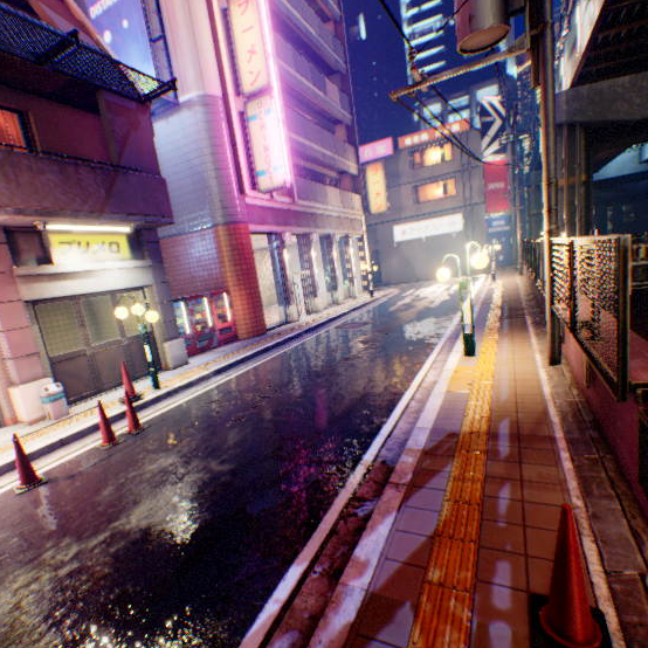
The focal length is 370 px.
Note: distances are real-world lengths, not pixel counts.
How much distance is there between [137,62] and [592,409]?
16.7 m

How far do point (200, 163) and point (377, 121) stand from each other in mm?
56481

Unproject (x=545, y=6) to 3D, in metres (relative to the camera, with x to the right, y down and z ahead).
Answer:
(3.34, -4.78, 6.05)

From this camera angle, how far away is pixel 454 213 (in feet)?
113

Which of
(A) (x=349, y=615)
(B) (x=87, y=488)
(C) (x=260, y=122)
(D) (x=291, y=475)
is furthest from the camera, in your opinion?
(C) (x=260, y=122)

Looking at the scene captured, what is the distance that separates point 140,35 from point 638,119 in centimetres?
2213

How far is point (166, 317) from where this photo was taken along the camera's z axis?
1123 cm

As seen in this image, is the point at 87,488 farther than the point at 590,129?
No

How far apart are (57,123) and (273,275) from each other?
21.1m

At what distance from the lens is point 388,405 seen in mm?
6700

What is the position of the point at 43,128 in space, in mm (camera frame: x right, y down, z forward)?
(-6686, -4645, 8935)

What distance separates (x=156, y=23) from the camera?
13.9m

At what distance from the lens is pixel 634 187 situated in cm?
7302

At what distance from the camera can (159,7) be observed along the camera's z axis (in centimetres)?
1366

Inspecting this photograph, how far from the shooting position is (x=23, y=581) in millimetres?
3454

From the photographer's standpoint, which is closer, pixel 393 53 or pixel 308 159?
pixel 308 159

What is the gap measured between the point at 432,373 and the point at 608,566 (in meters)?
5.52

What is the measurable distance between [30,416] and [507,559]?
9110 mm

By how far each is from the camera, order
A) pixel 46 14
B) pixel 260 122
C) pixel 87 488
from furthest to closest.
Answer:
1. pixel 260 122
2. pixel 46 14
3. pixel 87 488

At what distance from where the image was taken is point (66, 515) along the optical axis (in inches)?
178

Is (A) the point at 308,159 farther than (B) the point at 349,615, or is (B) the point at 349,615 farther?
(A) the point at 308,159

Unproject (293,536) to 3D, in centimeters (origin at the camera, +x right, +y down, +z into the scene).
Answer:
(-31, 213, 364)

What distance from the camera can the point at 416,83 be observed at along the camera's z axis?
7.01 m
